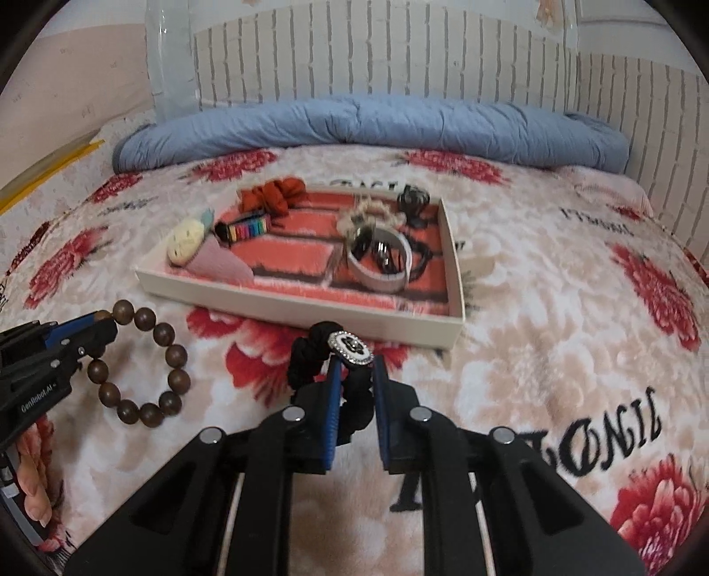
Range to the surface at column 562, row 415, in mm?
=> 149mm.
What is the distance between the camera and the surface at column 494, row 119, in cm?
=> 63.7cm.
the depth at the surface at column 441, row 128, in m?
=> 0.651m.
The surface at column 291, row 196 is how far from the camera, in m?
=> 0.370m.
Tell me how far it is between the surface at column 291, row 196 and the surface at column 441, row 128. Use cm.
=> 54.7cm.
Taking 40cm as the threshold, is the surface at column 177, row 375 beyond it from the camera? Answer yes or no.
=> No.
